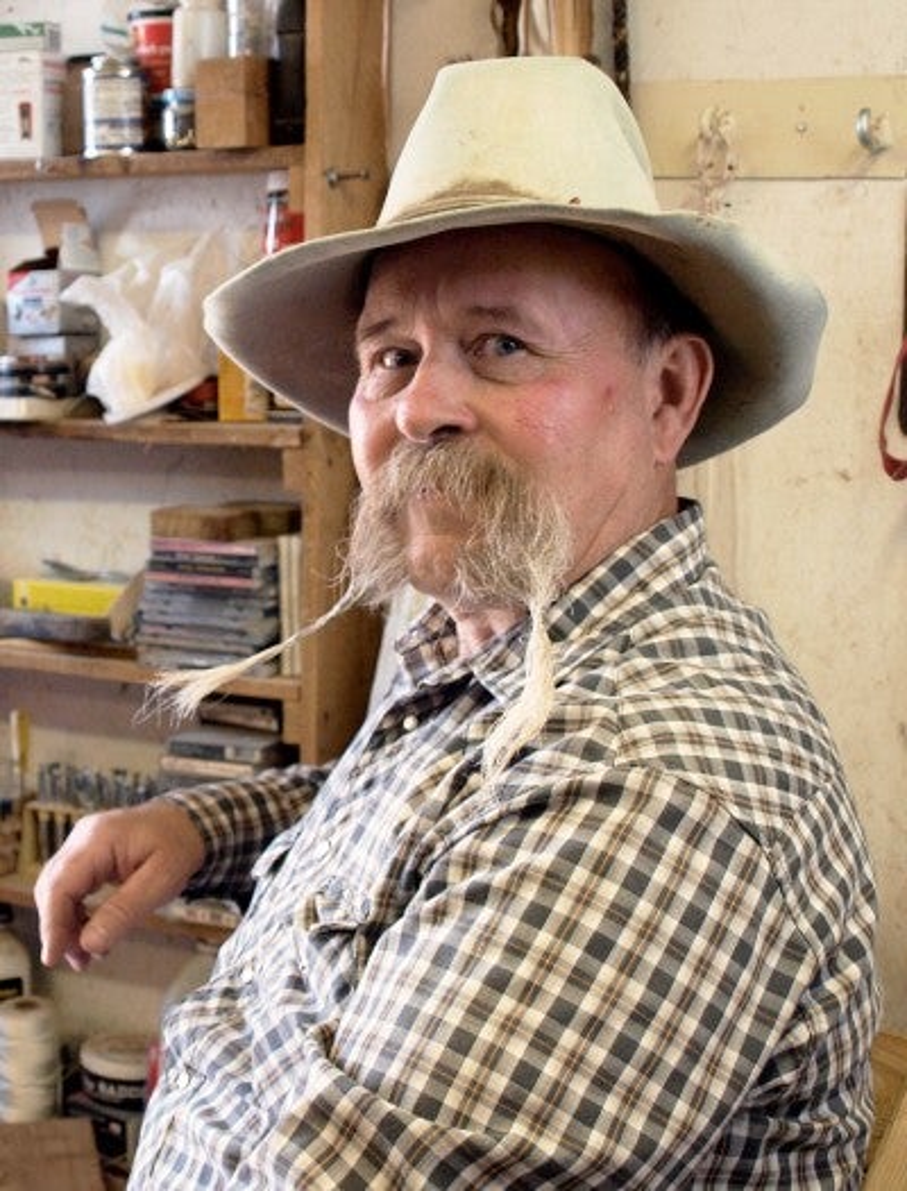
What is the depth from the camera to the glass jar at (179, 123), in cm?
204.9
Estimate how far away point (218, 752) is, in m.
2.115
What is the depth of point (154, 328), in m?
2.145
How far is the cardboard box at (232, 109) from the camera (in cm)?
198.0
